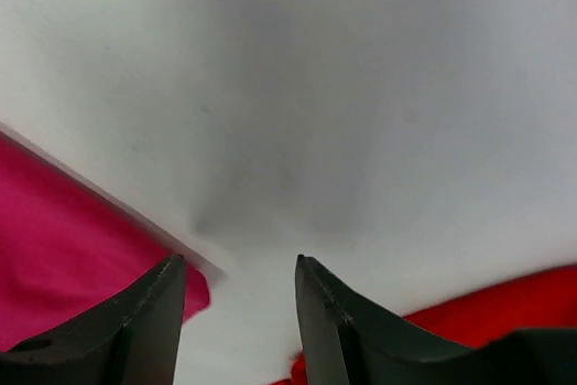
The separation between the fingertips and the magenta cloth @ (6, 248) measures 0.084 m.
